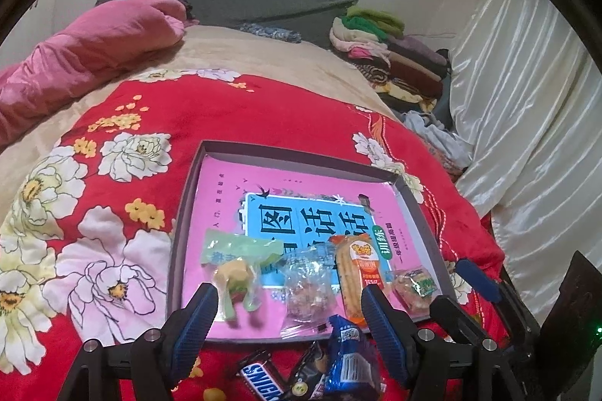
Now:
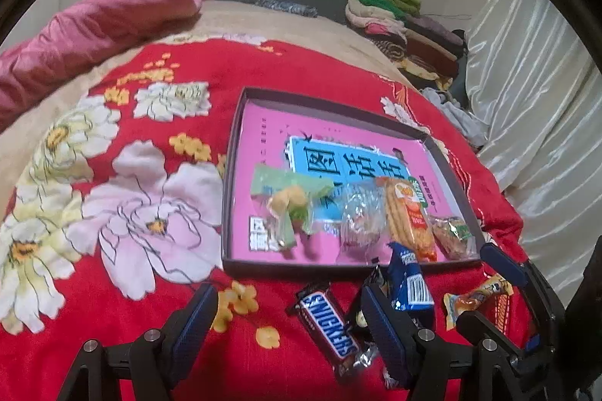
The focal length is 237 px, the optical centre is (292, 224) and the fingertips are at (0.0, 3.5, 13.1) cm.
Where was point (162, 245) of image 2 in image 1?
[120, 314]
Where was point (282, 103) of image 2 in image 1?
[241, 155]
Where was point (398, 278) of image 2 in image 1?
[335, 353]
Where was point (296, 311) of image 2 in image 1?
[237, 378]
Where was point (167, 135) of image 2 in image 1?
[124, 201]
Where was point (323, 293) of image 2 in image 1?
[262, 364]
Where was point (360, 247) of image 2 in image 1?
[303, 318]
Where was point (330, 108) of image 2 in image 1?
[292, 157]
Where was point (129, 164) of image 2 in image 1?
[92, 229]
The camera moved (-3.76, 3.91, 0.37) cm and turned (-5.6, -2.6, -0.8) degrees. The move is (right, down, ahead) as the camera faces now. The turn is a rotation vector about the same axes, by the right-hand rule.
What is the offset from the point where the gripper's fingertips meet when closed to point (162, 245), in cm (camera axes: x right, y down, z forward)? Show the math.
In image 1: (120, 314)
Lens distortion: too large to triangulate
Depth by eye: about 14.5 cm
Right of the camera: about -8.9 cm
Down from the camera: about 1.4 cm
Offset = (right, down, depth) - fingertips = (-8.9, 1.4, 14.5) - (0.0, 3.5, 13.1) = (-8.9, -2.1, 1.4) cm
If I closed now, would that point be between the fingertips? no
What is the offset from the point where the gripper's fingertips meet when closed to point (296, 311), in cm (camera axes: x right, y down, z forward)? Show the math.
In image 1: (237, 378)
Lens distortion: too large to triangulate
Depth by eye: about 15.5 cm
Right of the camera: about 0.3 cm
Down from the camera: about 6.0 cm
Offset = (right, down, depth) - fingertips = (0.3, 6.0, 15.5) - (0.0, 3.5, 13.1) = (0.3, 2.5, 2.4) cm
If I closed now, would that point be between the fingertips? no
